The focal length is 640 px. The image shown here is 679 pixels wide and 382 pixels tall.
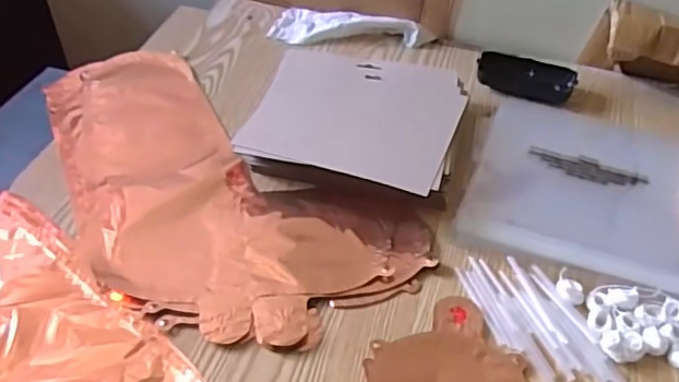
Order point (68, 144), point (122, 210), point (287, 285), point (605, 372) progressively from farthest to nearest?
point (68, 144) → point (122, 210) → point (287, 285) → point (605, 372)

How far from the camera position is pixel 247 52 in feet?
2.59

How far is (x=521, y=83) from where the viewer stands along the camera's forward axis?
737 millimetres

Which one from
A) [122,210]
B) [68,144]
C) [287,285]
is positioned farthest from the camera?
[68,144]

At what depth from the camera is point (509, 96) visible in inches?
28.52

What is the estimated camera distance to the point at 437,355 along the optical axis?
1.592 ft

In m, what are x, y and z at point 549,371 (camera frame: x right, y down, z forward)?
(0.158, 0.136, 0.478)

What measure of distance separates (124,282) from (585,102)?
53.3 centimetres

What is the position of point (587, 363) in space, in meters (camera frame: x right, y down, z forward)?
(0.187, 0.130, 0.479)

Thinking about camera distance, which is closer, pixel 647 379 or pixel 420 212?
pixel 647 379

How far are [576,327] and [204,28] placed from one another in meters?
0.58

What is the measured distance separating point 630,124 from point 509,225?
22.4 centimetres

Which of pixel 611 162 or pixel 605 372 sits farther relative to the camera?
pixel 611 162

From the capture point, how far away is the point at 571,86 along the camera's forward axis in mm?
732

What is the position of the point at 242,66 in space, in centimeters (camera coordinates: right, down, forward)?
(-11.7, -15.1, 77.2)

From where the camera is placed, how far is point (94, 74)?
0.75m

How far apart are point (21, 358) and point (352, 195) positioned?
307 mm

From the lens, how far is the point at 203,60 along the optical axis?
0.78m

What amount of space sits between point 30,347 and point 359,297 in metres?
0.26

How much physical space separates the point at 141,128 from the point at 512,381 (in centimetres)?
44.2

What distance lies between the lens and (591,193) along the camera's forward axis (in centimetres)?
61.0

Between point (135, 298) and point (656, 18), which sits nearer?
point (135, 298)

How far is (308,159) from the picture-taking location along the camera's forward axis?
0.60 meters
